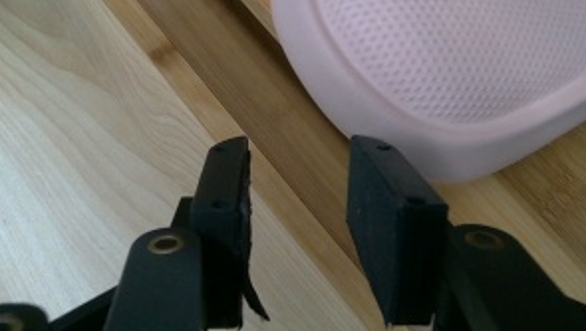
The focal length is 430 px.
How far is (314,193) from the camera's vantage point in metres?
0.319

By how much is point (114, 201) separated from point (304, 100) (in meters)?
0.159

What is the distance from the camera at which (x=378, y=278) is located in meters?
0.087

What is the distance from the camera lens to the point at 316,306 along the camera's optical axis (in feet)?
1.000

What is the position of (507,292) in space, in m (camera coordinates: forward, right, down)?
(0.062, 0.029, 0.017)

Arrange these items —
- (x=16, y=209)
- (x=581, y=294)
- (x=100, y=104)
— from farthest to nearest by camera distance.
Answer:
(x=581, y=294)
(x=100, y=104)
(x=16, y=209)

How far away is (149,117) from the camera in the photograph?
313 millimetres

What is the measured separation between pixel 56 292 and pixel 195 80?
174 mm

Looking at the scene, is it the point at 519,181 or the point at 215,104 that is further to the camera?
the point at 519,181

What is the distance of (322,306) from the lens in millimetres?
305

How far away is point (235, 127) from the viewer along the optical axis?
317mm

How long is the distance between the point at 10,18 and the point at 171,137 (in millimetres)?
158

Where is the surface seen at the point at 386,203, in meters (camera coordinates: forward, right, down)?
(0.081, 0.017, 0.007)

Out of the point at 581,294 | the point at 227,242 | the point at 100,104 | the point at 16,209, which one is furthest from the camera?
the point at 581,294

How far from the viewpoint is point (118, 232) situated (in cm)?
29.1

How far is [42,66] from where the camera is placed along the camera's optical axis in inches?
12.11

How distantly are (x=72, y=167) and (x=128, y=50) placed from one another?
99mm

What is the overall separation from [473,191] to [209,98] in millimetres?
212

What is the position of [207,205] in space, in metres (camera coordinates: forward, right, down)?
(0.076, -0.015, 0.007)

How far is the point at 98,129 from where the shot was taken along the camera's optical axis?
0.998 feet

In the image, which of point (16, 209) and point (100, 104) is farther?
point (100, 104)

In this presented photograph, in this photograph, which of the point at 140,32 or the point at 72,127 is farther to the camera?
the point at 140,32
